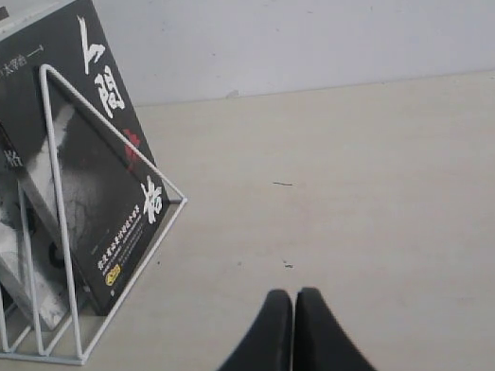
Forward gap along the gripper's pointing direction between gripper tips and the black-covered book at pixel [90, 179]?
A. 16.5 cm
B. 11.1 cm
C. 24.4 cm
C
vertical offset, wrist-cam image, gripper line to the rack at pixel [42, 355]
A. up: 15.5 cm
B. down: 15.5 cm
B
How far is the rack at pixel [42, 355] laterally from where the fingertips are?
A. left: 18.3 cm
B. right: 18.3 cm
A
Does the black-covered book at pixel [90, 179] lie left or right of the jaws?
A. right
B. left
B
